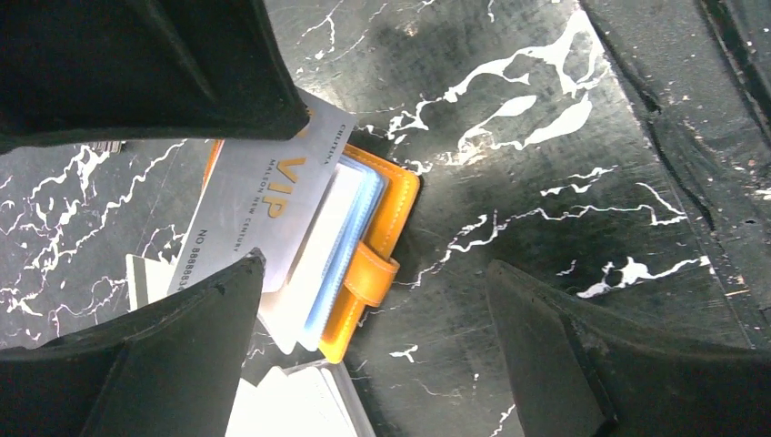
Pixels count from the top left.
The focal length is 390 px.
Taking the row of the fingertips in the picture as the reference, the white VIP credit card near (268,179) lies above it.
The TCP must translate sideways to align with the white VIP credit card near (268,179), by 38 mm to the left.
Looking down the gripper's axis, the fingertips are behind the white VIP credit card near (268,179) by 21 mm.
